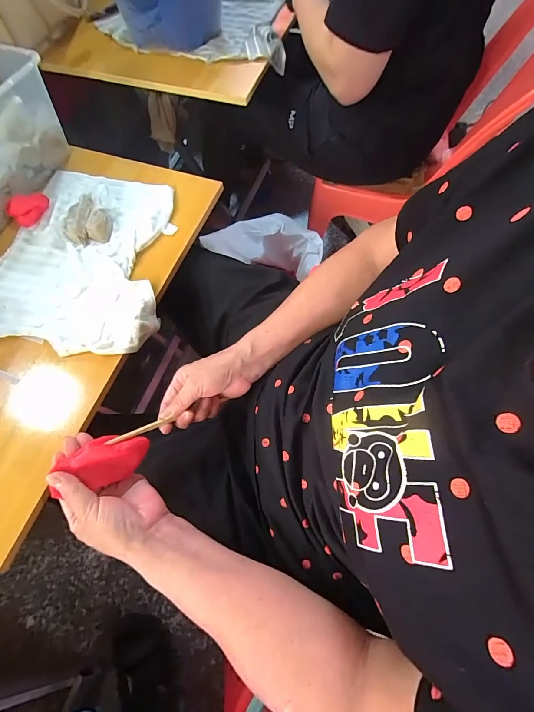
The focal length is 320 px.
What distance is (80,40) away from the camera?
621 mm

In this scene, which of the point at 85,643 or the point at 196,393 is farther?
the point at 85,643

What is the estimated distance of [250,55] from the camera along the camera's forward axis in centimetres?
58.7

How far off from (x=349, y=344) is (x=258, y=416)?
151 millimetres

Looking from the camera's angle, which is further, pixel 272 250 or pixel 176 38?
pixel 272 250

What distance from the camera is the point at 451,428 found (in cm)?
18.6

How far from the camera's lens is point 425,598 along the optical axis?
7.10 inches

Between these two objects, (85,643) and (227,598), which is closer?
(227,598)

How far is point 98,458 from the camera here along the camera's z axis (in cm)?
33.1

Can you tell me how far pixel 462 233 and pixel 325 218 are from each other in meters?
0.68

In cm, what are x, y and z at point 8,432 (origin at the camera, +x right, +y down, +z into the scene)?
(-32.7, 9.5, 39.8)

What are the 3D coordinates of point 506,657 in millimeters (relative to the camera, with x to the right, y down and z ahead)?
(104, 131, 149)

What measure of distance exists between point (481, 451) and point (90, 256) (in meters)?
0.53

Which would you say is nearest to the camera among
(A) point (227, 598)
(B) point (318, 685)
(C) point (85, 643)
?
(B) point (318, 685)

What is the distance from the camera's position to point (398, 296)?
25.2 centimetres

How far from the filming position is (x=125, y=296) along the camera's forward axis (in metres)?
0.44

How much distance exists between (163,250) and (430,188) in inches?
14.24

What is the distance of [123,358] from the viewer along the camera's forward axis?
42.9cm

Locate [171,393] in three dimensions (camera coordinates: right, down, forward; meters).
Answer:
(-0.119, 0.045, 0.395)

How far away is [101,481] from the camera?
339mm

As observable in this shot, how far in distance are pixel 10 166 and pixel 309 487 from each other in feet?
2.06

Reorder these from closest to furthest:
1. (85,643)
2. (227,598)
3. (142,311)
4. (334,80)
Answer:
(227,598), (142,311), (334,80), (85,643)

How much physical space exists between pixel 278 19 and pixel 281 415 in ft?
2.65
